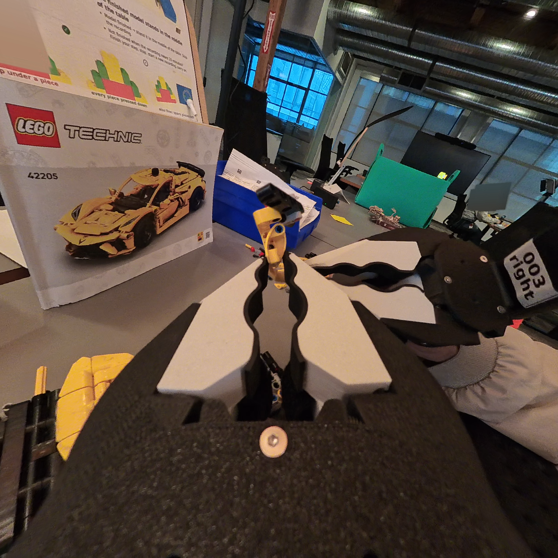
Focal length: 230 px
Point (236, 478) and point (136, 376): which is further from the camera?
Point (136, 376).
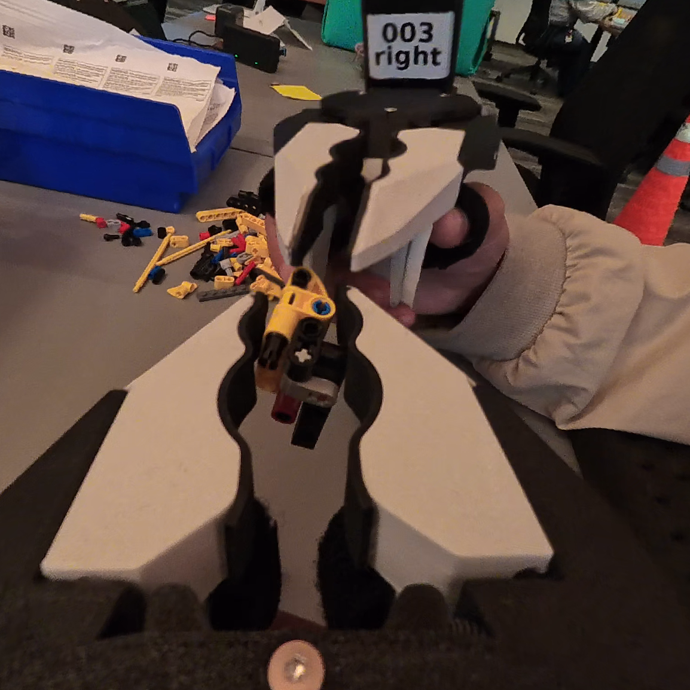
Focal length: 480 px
Point (588, 534) and point (208, 268): which is further from the camera?
Point (208, 268).
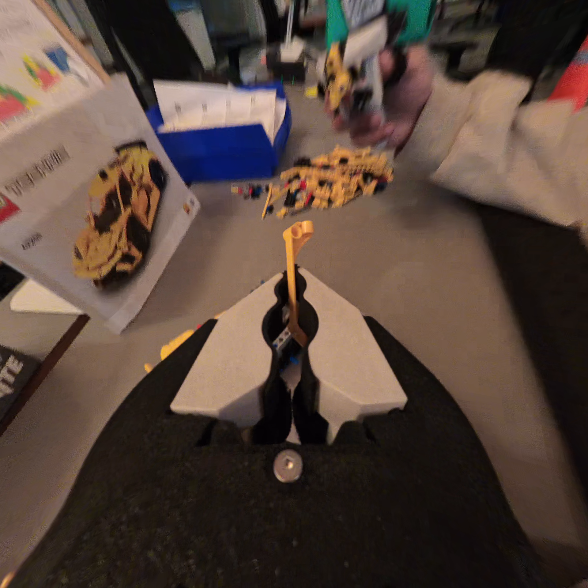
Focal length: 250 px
Point (511, 172) and point (305, 37): which is further from the camera?
Point (305, 37).
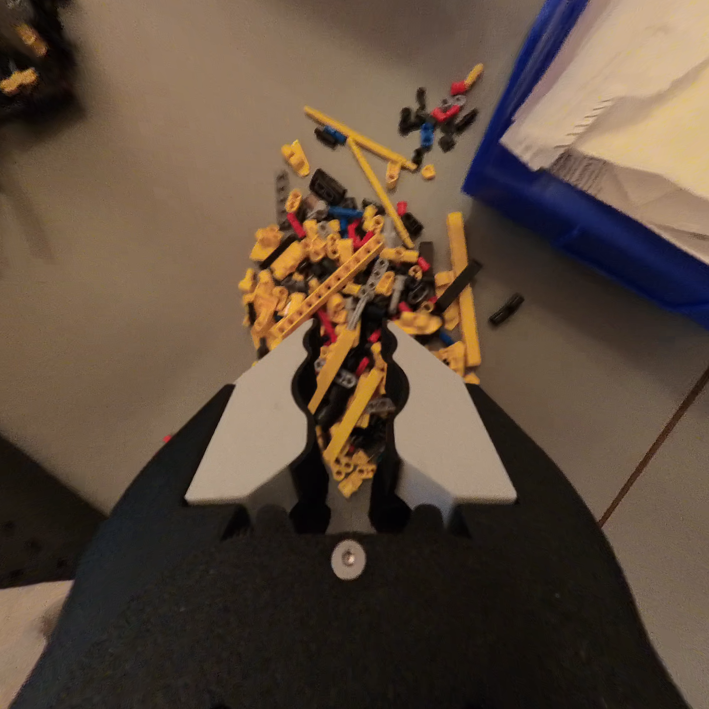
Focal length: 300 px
Point (402, 417) and point (143, 240): which is further from the camera?
Point (143, 240).
